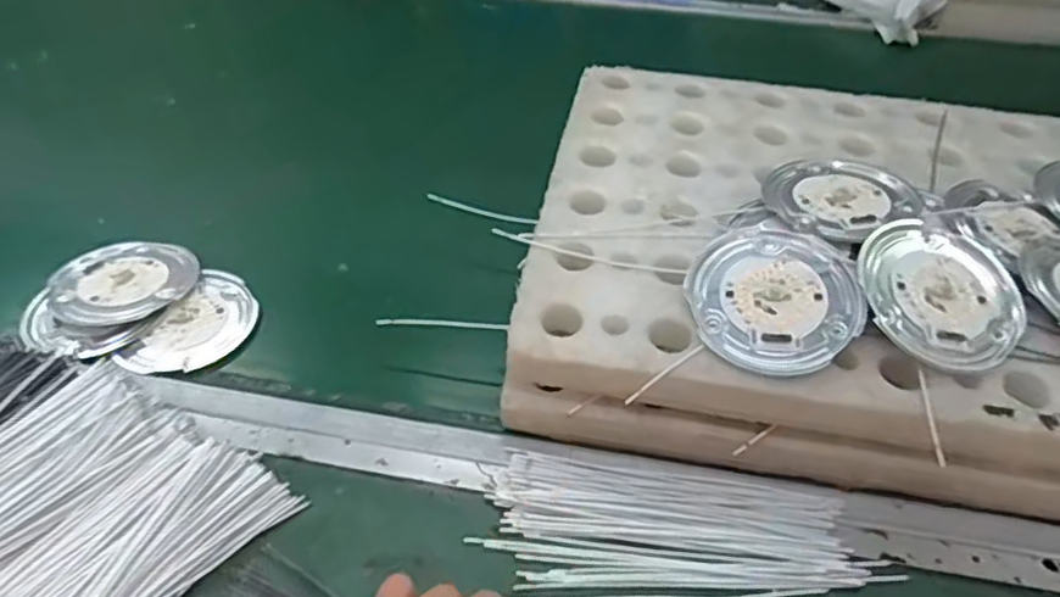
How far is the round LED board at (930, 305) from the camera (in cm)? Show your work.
Edges: (865, 295), (1022, 296)
Actual size: about 9.9 cm
Size in pixels = sqrt((1022 - 865)^2 + (296 - 295)^2) = 157 px
Focal length: about 740 px
Distance = focal length * actual size / size in pixels = 740 * 9.9 / 157 = 46.7 cm
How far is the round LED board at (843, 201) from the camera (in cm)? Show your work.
Edges: (766, 176), (919, 214)
Actual size: about 11.2 cm
Size in pixels = sqrt((919 - 766)^2 + (214 - 176)^2) = 158 px
Distance = focal length * actual size / size in pixels = 740 * 11.2 / 158 = 52.5 cm
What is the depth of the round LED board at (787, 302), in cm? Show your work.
Edges: (686, 301), (866, 301)
Actual size: about 11.3 cm
Size in pixels = 866 - 686 = 180 px
Distance = focal length * actual size / size in pixels = 740 * 11.3 / 180 = 46.5 cm
